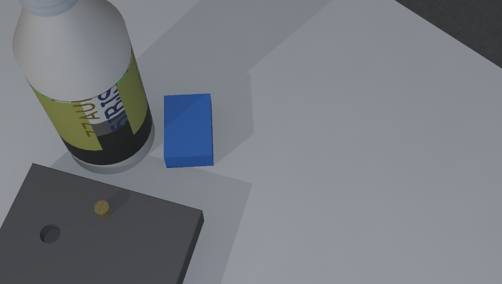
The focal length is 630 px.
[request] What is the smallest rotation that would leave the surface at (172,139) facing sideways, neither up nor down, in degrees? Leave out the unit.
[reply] 90
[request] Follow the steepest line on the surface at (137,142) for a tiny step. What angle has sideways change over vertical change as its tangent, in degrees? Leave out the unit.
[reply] 0
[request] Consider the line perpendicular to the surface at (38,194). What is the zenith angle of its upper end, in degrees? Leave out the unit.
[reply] 0
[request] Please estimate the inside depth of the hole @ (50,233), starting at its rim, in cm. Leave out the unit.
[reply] 1
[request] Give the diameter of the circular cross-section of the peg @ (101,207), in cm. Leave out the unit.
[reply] 1
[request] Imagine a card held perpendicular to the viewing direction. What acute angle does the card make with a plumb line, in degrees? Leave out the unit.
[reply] 63
